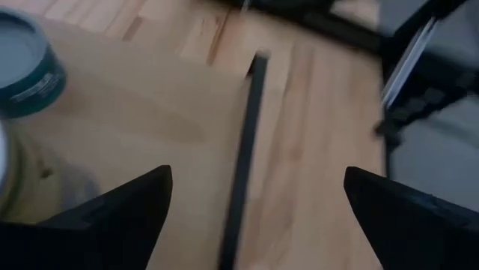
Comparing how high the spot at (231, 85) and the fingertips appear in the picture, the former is higher.
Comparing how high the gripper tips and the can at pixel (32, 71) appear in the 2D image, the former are lower.
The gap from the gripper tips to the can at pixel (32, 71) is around 16 centimetres.
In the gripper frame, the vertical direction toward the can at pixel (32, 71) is up.
